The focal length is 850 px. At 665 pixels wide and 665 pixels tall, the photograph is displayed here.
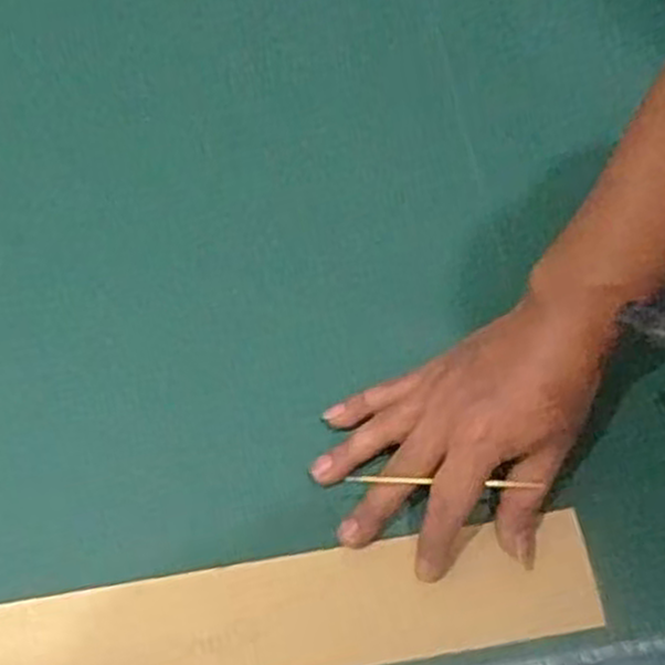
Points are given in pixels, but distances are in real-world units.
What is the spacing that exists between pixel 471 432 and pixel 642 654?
0.506ft

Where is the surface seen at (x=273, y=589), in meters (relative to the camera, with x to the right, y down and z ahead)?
(-0.033, 0.143, 0.465)

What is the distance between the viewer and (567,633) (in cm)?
46.3

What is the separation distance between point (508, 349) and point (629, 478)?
0.380 ft

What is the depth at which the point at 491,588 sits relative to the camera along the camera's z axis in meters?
0.470

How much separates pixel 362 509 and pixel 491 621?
0.301ft

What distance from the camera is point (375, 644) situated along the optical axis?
0.456 m

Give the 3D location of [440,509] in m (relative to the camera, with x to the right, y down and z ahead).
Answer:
(0.057, 0.094, 0.450)

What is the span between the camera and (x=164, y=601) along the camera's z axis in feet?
1.513

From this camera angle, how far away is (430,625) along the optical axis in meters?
0.462

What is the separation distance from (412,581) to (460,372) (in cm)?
11.9

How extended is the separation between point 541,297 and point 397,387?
0.312ft

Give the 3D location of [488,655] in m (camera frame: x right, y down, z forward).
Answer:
(0.084, 0.174, 0.456)

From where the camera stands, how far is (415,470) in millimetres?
465

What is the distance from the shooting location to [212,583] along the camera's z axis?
18.30 inches

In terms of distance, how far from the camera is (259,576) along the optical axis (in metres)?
0.468

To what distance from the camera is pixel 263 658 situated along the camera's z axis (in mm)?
450

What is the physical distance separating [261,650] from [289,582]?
3.9 cm
